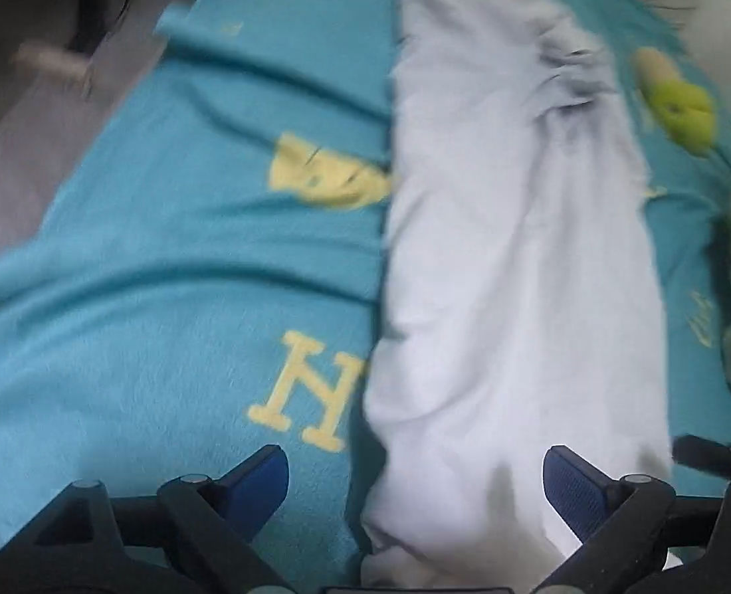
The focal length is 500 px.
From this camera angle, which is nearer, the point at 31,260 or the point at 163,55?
the point at 31,260

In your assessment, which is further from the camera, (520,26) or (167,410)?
(520,26)

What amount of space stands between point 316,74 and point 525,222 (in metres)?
0.16

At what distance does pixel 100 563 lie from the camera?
0.06 metres

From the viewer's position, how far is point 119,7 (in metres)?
0.78

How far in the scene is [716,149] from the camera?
691 mm

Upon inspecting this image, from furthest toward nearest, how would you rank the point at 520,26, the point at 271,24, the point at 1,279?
the point at 520,26 → the point at 271,24 → the point at 1,279

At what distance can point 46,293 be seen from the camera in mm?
174

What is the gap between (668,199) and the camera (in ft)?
1.46

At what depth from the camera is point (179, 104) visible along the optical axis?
10.14 inches

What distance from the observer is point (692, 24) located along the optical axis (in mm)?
1075

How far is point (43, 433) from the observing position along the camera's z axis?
0.16m

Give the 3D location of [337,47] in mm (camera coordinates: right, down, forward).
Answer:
(-24, -181, 329)

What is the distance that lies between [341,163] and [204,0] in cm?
20.9

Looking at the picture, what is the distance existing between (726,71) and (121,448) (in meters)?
1.62

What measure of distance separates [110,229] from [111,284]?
1.05 inches

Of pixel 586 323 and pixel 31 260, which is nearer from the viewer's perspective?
pixel 31 260

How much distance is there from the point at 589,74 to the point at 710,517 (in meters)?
0.40

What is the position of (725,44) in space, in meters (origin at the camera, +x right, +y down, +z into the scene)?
(1.063, -0.810, 1.071)

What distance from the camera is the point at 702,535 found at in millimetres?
72

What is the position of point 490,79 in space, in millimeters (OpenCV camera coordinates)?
(92, -169, 348)

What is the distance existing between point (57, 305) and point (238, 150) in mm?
127

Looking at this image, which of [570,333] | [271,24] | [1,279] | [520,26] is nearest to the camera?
[1,279]
